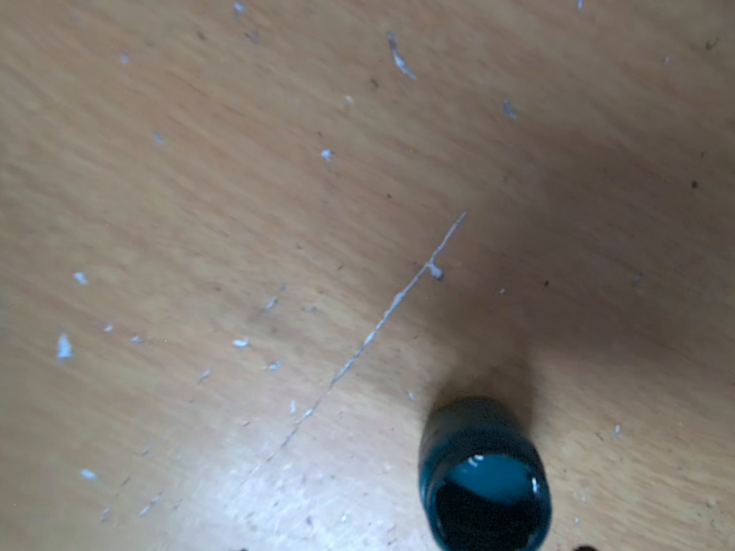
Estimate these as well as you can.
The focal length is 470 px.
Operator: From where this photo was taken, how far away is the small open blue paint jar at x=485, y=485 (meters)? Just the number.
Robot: 0.110
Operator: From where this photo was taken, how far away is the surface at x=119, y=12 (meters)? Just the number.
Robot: 0.136
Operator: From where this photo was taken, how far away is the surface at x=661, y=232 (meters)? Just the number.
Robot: 0.128
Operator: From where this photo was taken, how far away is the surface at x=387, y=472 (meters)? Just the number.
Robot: 0.139
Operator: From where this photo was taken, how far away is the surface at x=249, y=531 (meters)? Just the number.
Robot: 0.145
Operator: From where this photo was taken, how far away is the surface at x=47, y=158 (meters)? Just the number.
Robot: 0.141
